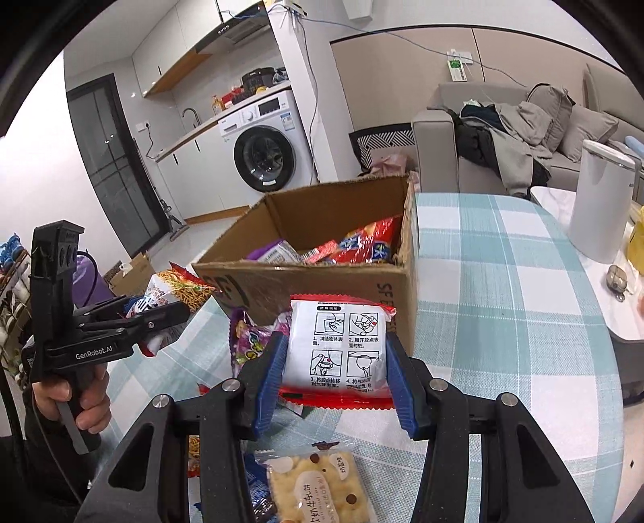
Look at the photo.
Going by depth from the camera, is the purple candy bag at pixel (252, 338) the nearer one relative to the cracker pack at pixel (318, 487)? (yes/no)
no
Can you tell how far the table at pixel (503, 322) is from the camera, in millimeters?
201 mm
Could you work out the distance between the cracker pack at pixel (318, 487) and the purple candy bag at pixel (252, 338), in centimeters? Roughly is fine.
13 cm
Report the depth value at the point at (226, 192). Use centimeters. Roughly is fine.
216 cm
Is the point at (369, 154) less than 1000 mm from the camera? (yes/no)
no
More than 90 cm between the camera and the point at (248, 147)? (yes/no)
yes
